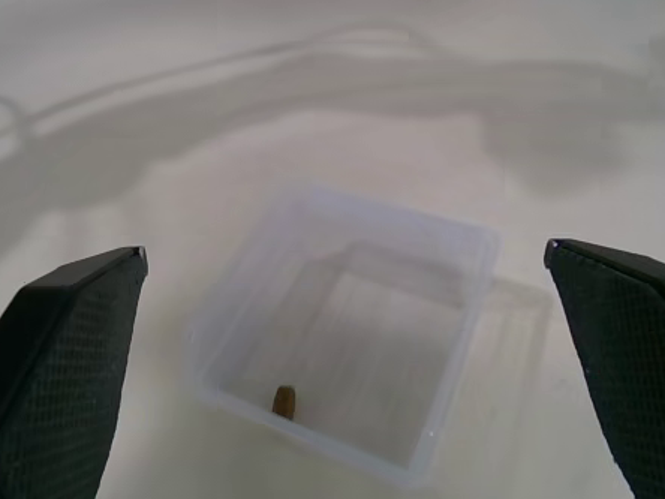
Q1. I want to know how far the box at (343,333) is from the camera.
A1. The camera is 27.7 cm from the box at (343,333).

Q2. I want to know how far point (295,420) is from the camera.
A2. The camera is 24.8 cm from point (295,420).

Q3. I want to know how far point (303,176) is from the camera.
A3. The camera is 34.5 cm from point (303,176).

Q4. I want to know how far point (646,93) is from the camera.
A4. The camera is 38.5 cm from point (646,93).

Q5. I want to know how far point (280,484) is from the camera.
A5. The camera is 22.9 cm from point (280,484).

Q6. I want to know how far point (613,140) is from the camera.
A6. The camera is 35.7 cm from point (613,140).

